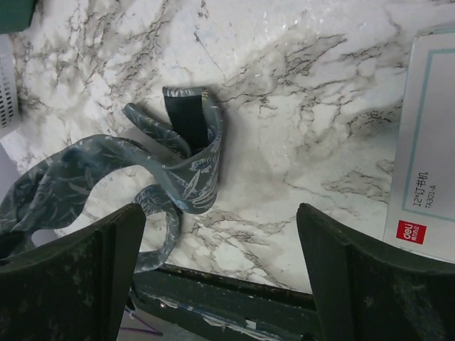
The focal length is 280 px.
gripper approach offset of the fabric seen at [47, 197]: 9cm.
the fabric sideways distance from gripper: 18cm left.
